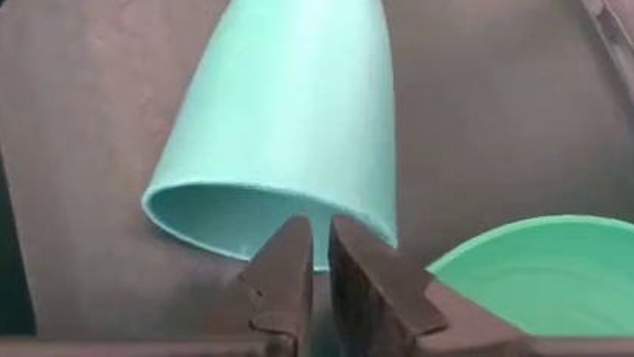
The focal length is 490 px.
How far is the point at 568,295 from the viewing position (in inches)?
8.30

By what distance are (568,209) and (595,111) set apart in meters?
0.06

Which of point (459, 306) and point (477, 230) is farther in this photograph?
point (477, 230)

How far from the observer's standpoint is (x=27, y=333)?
0.515 ft

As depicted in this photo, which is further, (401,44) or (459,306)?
(401,44)

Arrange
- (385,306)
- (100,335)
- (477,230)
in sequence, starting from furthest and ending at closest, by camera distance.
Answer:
(477,230) > (100,335) > (385,306)

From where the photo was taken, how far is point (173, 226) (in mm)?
174

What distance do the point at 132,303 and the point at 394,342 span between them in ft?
0.44

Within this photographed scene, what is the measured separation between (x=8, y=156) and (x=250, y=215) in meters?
0.09

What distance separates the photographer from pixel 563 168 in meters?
0.26

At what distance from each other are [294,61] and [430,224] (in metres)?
0.11

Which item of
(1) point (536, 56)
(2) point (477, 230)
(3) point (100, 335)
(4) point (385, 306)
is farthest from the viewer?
(1) point (536, 56)

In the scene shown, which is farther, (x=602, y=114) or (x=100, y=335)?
(x=602, y=114)

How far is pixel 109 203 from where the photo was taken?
0.585 feet

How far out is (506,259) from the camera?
198 millimetres

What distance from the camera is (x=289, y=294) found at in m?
0.07

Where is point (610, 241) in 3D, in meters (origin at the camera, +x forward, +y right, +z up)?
(0.205, 0.116, -0.024)

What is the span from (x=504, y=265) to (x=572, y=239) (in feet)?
0.10

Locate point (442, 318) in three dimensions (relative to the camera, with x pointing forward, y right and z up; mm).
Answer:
(64, 16, -17)

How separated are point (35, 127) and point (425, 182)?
166 mm

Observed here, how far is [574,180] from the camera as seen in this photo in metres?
0.26

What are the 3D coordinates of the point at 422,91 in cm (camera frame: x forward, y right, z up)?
(24.2, 5.1, 4.3)

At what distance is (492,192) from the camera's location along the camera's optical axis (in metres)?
0.24
